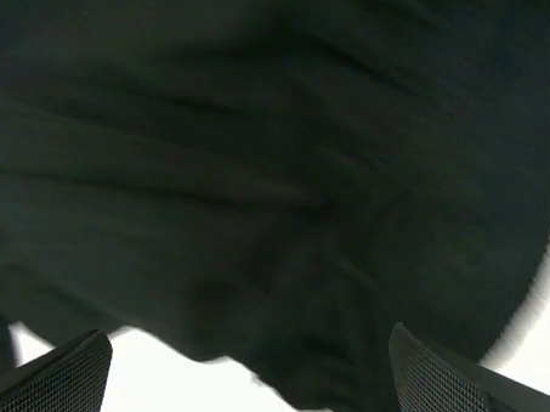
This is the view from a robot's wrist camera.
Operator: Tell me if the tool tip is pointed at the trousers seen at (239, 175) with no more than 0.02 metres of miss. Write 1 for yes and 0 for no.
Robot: 0
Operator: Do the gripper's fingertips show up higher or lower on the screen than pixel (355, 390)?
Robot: higher
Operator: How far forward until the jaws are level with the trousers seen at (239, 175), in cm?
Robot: 11.9
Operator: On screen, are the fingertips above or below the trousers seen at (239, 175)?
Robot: below
